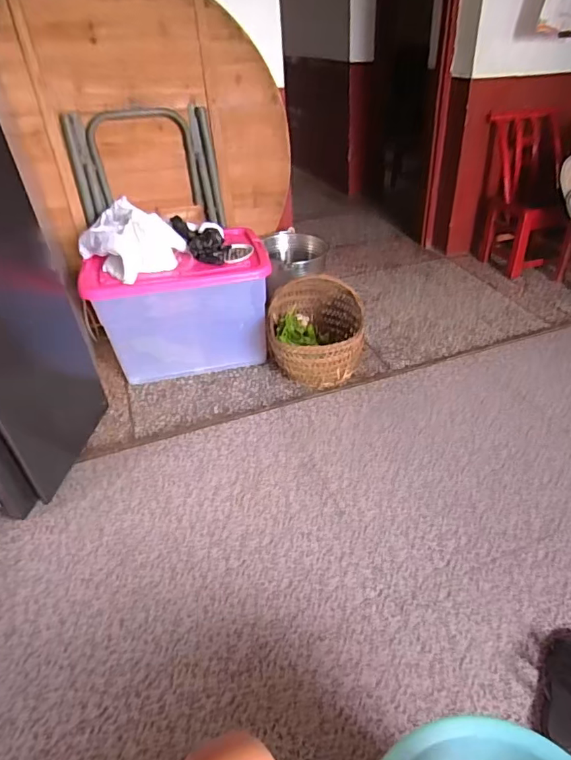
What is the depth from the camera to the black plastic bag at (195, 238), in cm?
165.9
